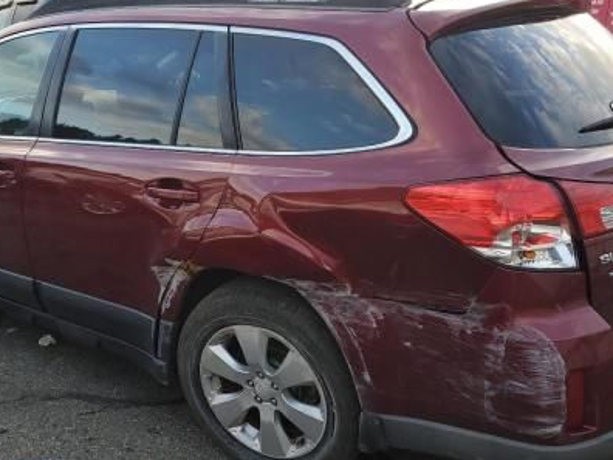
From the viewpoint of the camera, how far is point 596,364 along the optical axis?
232 centimetres

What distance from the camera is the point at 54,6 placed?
385 centimetres

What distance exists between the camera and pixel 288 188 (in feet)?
8.71

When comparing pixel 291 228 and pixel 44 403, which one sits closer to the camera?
pixel 291 228

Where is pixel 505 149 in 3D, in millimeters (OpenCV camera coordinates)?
(580, -234, 2389)

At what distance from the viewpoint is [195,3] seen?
321cm

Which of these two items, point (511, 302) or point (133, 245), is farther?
point (133, 245)

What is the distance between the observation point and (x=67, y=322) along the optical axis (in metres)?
3.64

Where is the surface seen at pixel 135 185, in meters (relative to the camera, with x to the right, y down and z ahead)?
(-0.67, -0.17, 3.10)

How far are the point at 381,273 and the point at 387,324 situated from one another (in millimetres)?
166

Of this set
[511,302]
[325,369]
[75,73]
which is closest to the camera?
[511,302]

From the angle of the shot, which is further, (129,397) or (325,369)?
(129,397)

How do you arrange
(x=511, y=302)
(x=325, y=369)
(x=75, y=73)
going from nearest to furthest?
(x=511, y=302)
(x=325, y=369)
(x=75, y=73)

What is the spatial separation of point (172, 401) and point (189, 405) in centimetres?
45

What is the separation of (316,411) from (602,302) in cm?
103

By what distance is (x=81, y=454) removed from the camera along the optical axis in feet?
10.5

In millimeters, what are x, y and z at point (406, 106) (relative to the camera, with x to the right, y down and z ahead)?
(306, -381, 2503)

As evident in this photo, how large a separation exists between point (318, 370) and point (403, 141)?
32.8 inches

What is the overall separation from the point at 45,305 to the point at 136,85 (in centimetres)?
118

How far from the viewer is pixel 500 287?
2287mm

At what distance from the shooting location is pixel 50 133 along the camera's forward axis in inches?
139

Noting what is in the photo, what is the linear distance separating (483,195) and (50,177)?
77.4 inches

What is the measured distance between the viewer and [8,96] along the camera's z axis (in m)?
3.83
